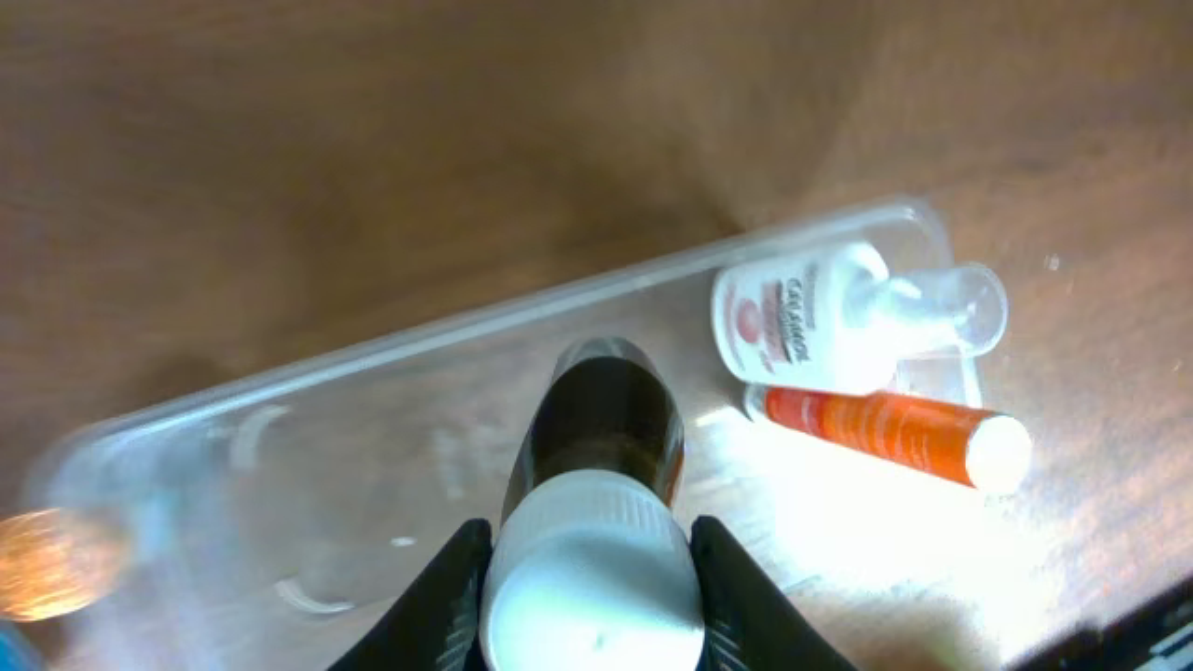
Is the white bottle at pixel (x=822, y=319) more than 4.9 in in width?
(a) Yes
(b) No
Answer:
(b)
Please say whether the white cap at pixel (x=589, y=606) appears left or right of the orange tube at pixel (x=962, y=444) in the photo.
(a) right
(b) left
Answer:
(b)
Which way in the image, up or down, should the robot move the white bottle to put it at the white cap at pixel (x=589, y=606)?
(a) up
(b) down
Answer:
(b)
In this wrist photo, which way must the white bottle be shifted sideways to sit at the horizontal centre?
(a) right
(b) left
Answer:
(b)
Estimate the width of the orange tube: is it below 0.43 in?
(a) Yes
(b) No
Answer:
(b)
